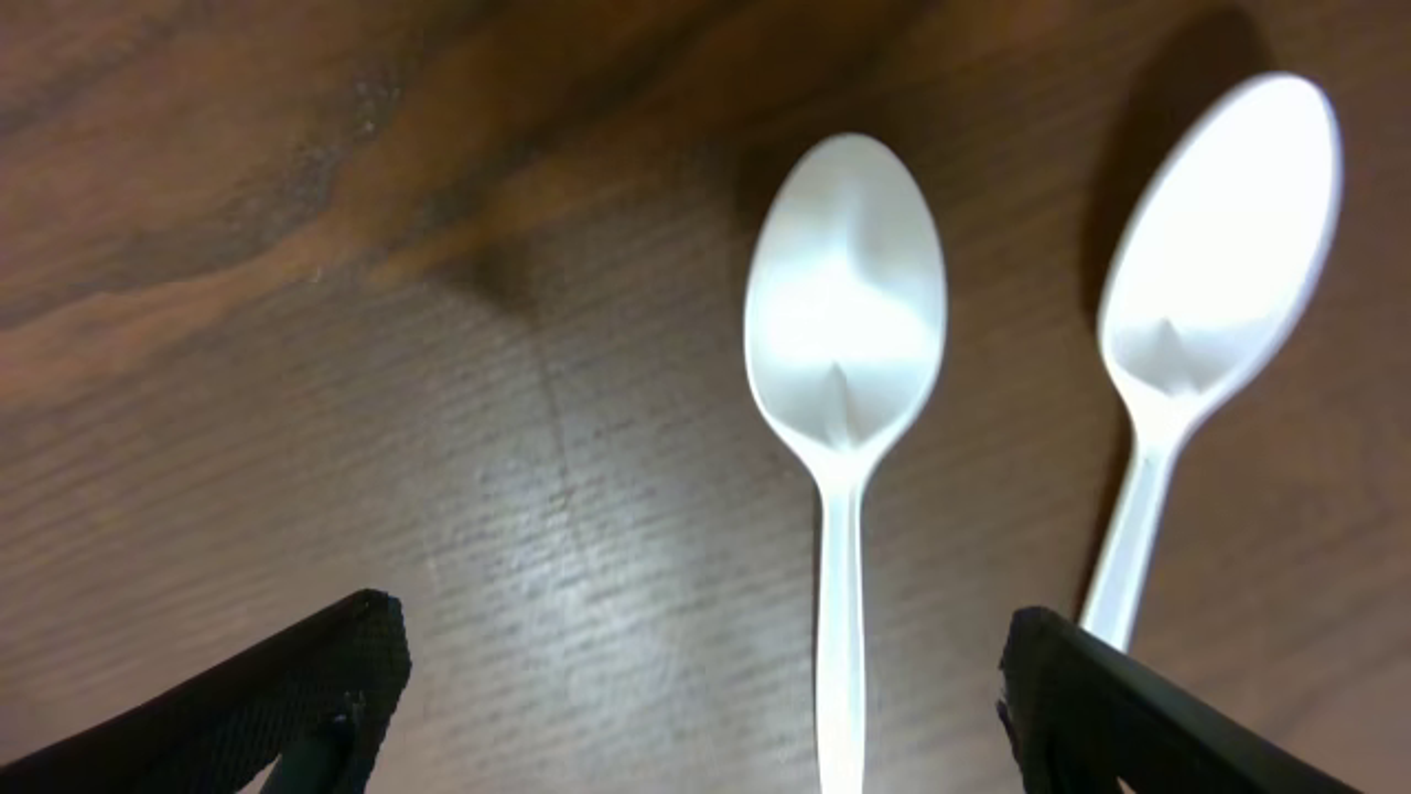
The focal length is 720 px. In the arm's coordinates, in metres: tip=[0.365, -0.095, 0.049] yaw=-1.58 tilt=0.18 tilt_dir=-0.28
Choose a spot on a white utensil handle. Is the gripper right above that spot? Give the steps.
White utensil handle: at (841, 673)
Where the gripper would land: (686, 483)
Offset right in the image ≈ 0.037 m
Offset up in the image ≈ -0.049 m
Image right, in the arm's axes = (cos(yaw), sin(yaw)) = (cos(-1.58), sin(-1.58)) = (-0.009, -1.000)
Image up, in the arm's axes = (-sin(yaw), cos(yaw)) = (1.000, -0.009)
Move = offset right * image right + offset up * image up = 0.037 * (-0.009, -1.000) + (-0.049) * (1.000, -0.009) = (-0.049, -0.037) m
New position = tip + move = (0.365, -0.095) + (-0.049, -0.037) = (0.316, -0.132) m
Length of the move = sqrt((-0.049)^2 + (-0.037)^2) = 0.061 m
Lined up (within 0.02 m)? 0.061 >= 0.02, so no
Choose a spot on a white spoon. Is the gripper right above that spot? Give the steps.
White spoon: at (1222, 250)
Where the gripper would land: (686, 483)
Offset right in the image ≈ 0.100 m
Offset up in the image ≈ 0.051 m
Image right, in the arm's axes = (cos(yaw), sin(yaw)) = (cos(-1.58), sin(-1.58)) = (-0.009, -1.000)
Image up, in the arm's axes = (-sin(yaw), cos(yaw)) = (1.000, -0.009)
Move = offset right * image right + offset up * image up = 0.100 * (-0.009, -1.000) + 0.051 * (1.000, -0.009) = (0.050, -0.100) m
New position = tip + move = (0.365, -0.095) + (0.050, -0.100) = (0.415, -0.195) m
Length of the move = sqrt(0.050^2 + (-0.100)^2) = 0.112 m
Lined up (within 0.02 m)? 0.112 >= 0.02, so no
